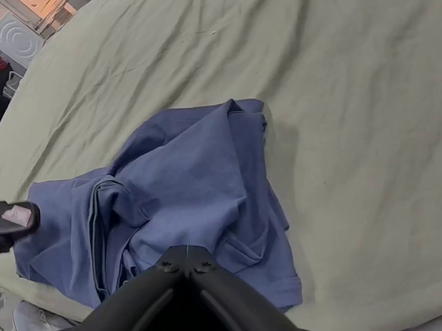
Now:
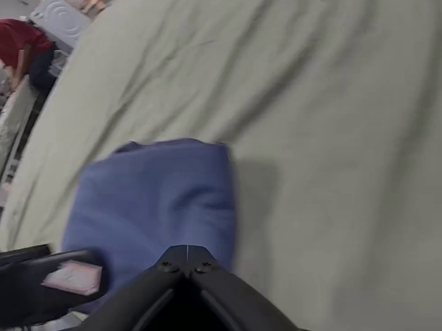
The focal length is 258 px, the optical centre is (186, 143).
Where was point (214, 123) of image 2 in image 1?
[123, 136]
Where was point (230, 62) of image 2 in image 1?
[139, 87]
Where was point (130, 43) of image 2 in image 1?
[72, 69]
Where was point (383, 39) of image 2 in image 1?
[247, 62]
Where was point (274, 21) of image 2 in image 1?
[174, 52]
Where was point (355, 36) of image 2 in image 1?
[227, 62]
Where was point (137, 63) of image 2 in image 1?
[75, 88]
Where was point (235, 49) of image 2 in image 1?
[144, 76]
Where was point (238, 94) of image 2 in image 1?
[140, 113]
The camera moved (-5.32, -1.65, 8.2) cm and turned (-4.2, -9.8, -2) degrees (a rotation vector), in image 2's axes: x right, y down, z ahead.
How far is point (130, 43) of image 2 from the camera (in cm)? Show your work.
Match in image 1: (72, 69)
Lens distortion: too large to triangulate
Estimated depth ≈ 55.5 cm
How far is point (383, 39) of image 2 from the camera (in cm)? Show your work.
Match in image 1: (247, 62)
Lens distortion: too large to triangulate
Estimated depth ≈ 16.8 cm
